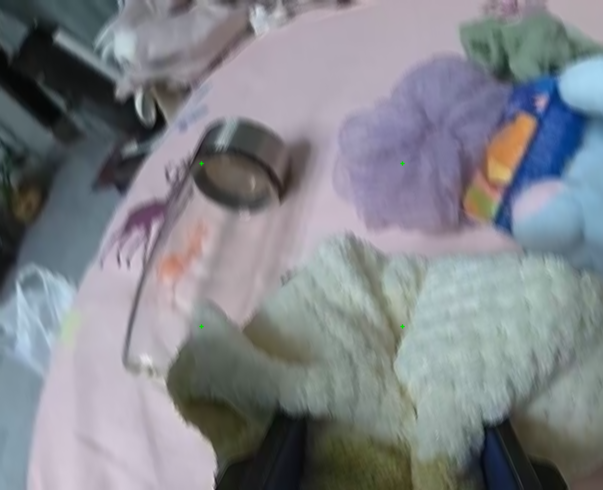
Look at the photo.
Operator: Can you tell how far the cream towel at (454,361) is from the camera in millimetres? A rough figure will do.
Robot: About 104 millimeters.
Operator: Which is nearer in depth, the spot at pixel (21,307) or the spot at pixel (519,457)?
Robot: The nearer one is the spot at pixel (519,457).
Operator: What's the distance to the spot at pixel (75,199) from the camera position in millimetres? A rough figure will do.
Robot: I'd estimate 1762 millimeters.
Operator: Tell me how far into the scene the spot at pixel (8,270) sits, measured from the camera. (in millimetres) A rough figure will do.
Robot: Approximately 1839 millimeters.
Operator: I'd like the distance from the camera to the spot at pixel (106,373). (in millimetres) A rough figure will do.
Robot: Estimated at 319 millimeters.
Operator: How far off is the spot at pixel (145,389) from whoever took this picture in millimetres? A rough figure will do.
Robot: 286 millimeters from the camera.
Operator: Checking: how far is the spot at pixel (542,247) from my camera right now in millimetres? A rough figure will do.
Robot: It's about 147 millimeters away.
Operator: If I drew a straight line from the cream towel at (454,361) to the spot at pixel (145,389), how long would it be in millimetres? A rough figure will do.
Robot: Roughly 242 millimeters in a straight line.
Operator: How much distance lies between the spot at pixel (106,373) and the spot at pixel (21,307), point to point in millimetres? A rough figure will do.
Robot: Straight line: 604 millimeters.
